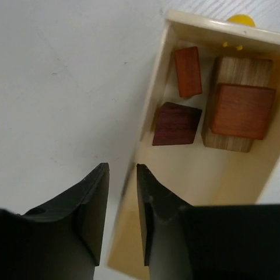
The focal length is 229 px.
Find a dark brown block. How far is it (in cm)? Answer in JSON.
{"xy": [176, 123], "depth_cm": 16.1}
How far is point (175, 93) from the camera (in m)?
0.177
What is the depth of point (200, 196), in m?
0.208
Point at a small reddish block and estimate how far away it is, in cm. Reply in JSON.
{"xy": [188, 71], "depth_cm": 14.3}
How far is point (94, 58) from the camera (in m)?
0.187
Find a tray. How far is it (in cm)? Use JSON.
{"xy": [227, 175], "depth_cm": 18.5}
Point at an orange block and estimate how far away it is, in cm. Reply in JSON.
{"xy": [244, 111], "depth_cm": 12.6}
